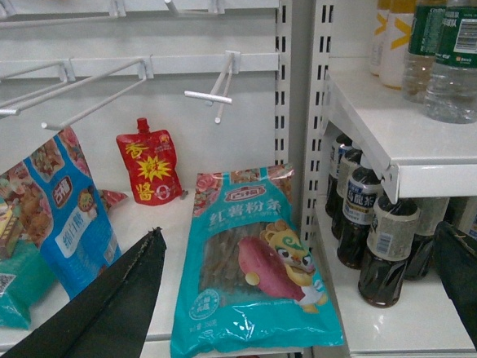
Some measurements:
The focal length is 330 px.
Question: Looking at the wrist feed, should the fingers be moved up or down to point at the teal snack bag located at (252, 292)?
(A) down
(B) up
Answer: A

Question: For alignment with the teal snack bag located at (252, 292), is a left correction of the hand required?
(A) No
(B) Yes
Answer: B

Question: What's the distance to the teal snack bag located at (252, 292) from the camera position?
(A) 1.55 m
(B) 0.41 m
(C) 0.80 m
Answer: B

